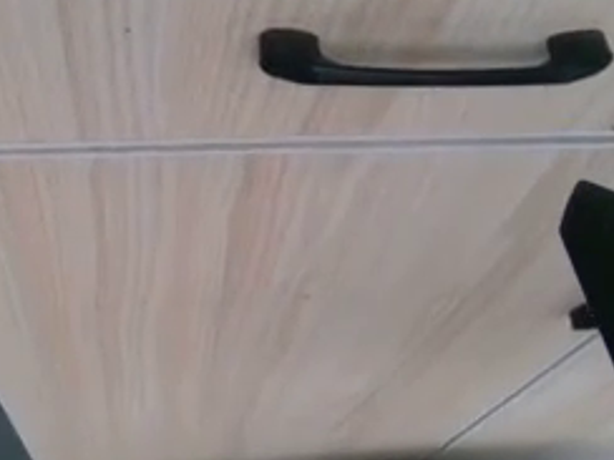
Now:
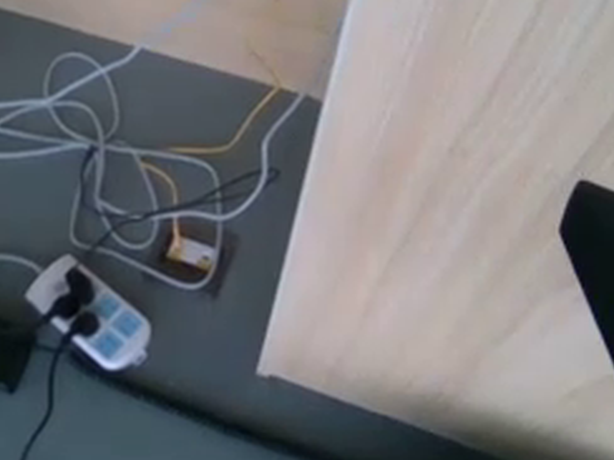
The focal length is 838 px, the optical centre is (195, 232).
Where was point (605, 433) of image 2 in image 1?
[384, 438]
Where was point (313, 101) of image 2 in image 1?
hidden
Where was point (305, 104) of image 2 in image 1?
hidden
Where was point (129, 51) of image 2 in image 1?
out of view
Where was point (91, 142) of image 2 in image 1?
out of view
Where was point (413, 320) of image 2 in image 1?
[162, 421]
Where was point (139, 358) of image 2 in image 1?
out of view
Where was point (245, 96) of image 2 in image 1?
out of view
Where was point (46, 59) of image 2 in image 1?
out of view
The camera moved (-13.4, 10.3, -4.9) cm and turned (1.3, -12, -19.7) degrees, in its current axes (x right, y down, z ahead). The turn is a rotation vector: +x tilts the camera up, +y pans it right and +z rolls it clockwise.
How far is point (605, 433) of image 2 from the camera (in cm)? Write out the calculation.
In image 1: (384, 438)
Lens distortion: small
Corrected for the turn = (384, 438) rotated by (-1.3, 12, 19.7) degrees = (486, 558)
Parallax in y = 558 − 433 = 125 px
Pixels from centre = 558 − 232 = 326 px
Depth = (focal length × move down − pixels from centre × move ahead) ÷ parallax = (838 × 10.3 − 326 × (-4.9)) ÷ 125 = (8631.4 − (-1597.4)) ÷ 125 = 10228.8 ÷ 125 = 81.8 cm
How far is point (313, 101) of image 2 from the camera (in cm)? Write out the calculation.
In image 1: hidden, so can't triangulate
Depth ≈ 121.1 cm
